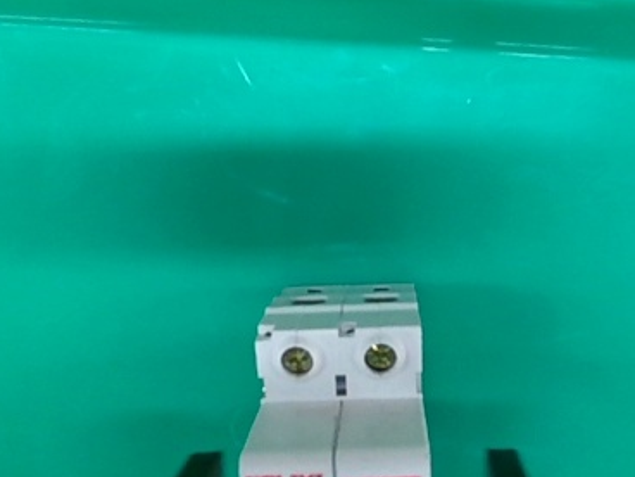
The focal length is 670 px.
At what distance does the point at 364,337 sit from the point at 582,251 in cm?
7.1

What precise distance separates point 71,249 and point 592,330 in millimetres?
145

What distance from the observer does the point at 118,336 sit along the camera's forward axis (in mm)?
194

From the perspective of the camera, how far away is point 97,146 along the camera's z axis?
0.183 meters

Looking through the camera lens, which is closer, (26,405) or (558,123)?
(558,123)

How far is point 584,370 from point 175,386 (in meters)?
0.116

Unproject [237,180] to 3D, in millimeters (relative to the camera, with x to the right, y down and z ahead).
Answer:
(-21, -15, 181)

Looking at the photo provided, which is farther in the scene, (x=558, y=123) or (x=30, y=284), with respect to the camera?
(x=30, y=284)

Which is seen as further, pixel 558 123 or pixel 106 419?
pixel 106 419

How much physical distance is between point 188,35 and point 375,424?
0.106 m

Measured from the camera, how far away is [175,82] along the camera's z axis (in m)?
0.177

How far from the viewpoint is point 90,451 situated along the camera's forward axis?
20.2cm

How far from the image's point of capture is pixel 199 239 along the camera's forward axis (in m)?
0.185

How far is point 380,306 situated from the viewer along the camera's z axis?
0.519 feet

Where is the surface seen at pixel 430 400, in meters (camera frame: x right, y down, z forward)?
(0.032, 0.046, 0.188)

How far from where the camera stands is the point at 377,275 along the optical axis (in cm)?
18.2

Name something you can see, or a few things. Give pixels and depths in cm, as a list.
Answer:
- circuit breaker (339, 469): 12.5 cm

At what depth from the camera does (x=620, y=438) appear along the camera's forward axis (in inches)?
7.25
